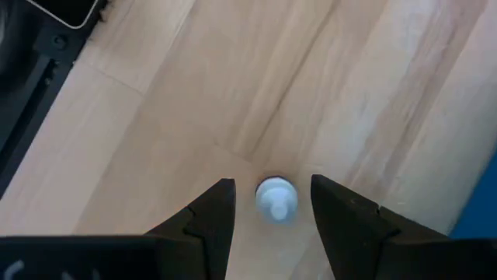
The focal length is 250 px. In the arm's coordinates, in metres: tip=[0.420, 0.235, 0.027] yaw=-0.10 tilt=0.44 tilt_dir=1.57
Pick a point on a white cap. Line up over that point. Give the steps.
White cap: pixel (276, 197)
Going straight down, the gripper lands at: (272, 181)
Offset right in the picture ≈ 0.002 m
Offset up in the picture ≈ -0.007 m
Picture right, in the arm's axes = (cos(yaw), sin(yaw)) = (cos(-0.10), sin(-0.10)) = (0.995, -0.100)
Picture up, in the arm's axes = (-sin(yaw), cos(yaw)) = (0.100, 0.995)
Move = offset right × picture right + offset up × picture up = 0.002 × (0.995, -0.100) + (-0.007) × (0.100, 0.995) = (0.001, -0.007) m
New position = tip + move = (0.420, 0.235) + (0.001, -0.007) = (0.421, 0.228) m
Distance to move = √(0.001² + (-0.007)²) = 0.007 m
Lined up to begin with (within 0.02 m)? 0.007 < 0.02, so yes
